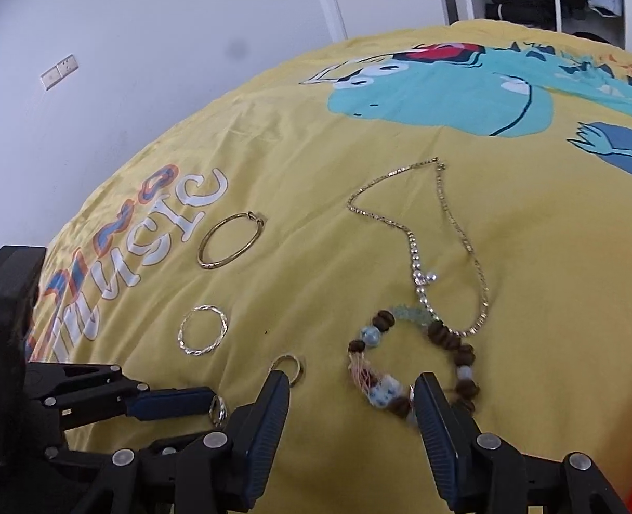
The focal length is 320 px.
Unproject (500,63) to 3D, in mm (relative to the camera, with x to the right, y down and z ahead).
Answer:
(295, -344, 408)

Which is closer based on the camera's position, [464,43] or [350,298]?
[350,298]

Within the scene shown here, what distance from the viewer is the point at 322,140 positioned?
34.2 cm

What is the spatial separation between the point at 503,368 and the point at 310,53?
1.06 metres

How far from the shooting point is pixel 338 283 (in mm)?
198

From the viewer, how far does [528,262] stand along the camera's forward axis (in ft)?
0.52

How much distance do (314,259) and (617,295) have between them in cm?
19.7

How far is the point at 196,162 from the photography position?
43.2 centimetres

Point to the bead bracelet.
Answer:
(415, 354)

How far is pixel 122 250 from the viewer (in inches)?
13.03

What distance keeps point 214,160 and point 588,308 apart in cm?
42.5

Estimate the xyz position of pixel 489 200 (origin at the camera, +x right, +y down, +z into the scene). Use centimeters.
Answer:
(12.1, -4.4, 20.2)

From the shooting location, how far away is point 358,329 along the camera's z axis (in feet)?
0.56

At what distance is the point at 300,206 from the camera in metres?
0.27

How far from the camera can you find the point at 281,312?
19.8 centimetres

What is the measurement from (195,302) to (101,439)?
132 millimetres

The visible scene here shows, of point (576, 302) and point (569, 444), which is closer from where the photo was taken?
point (569, 444)

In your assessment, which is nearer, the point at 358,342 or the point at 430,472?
the point at 430,472
